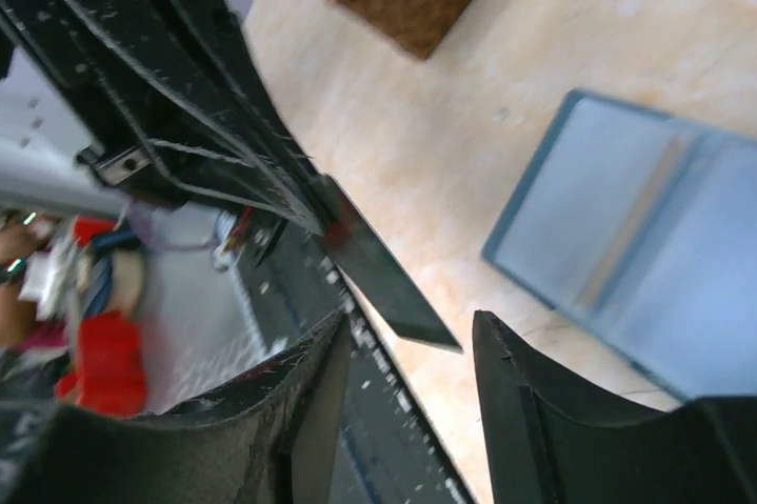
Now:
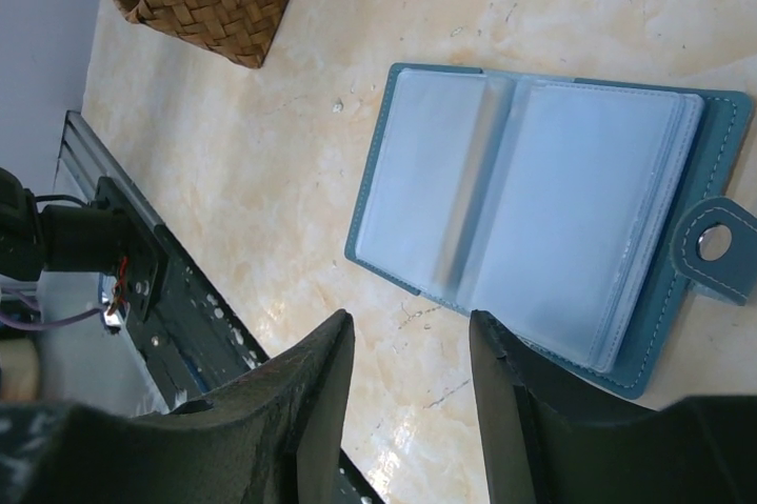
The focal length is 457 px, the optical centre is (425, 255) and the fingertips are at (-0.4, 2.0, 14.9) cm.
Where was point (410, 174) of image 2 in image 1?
[568, 197]
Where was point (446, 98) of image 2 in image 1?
[625, 135]
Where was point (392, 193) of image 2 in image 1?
[546, 210]
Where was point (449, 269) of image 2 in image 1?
[595, 295]
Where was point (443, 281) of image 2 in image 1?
[587, 305]
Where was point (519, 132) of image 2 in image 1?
[700, 186]
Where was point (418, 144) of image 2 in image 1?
[584, 172]
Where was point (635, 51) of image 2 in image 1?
out of view
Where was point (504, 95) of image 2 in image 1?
[691, 147]
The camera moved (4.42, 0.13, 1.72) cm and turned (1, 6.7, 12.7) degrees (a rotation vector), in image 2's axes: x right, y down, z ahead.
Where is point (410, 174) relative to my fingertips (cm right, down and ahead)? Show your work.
Same point in image 1: (568, 197)
Lens distortion: small
Without the rotation = (568, 197) rotated by (-1, -6.7, -12.7) degrees = (497, 183)
Disparity in x = 497 − 410 = 87 px
Pixels from centre = 497 − 425 = 72 px
Depth = (focal length × move right − pixels from centre × move ahead) / disparity = (457 × 4.42 − 72 × 1.72) / 87 = (2019.94 − 123.84) / 87 = 1896.1 / 87 = 21.8 cm
Right of the camera = (x − centre x) × depth / focal length = (410 − 425) × 21.8 / 457 = -0.7 cm
Down from the camera = (y − centre y) × depth / focal length = (174 − 255) × 21.8 / 457 = -3.9 cm
Offset = (right, down, depth) − fingertips = (-0.7, -3.9, 21.8) − (-0.4, 2.0, 14.9) = (-0.3, -5.9, 6.9) cm
Between the fingers? no
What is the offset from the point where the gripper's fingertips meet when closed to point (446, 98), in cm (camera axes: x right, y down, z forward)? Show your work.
Same point in image 1: (625, 135)
Lens distortion: small
Without the rotation = (625, 135) rotated by (-1, -6.7, -12.7) degrees = (535, 114)
Disparity in x = 535 − 446 = 89 px
Pixels from centre = 535 − 425 = 110 px
Depth = (focal length × move right − pixels from centre × move ahead) / disparity = (457 × 4.42 − 110 × 1.72) / 89 = (2019.94 − 189.2) / 89 = 1830.74 / 89 = 20.6 cm
Right of the camera = (x − centre x) × depth / focal length = (446 − 425) × 20.6 / 457 = 0.9 cm
Down from the camera = (y − centre y) × depth / focal length = (98 − 255) × 20.6 / 457 = -7.1 cm
Offset = (right, down, depth) − fingertips = (0.9, -7.1, 20.6) − (-0.4, 2.0, 14.9) = (1.3, -9.1, 5.7) cm
Between the fingers? no
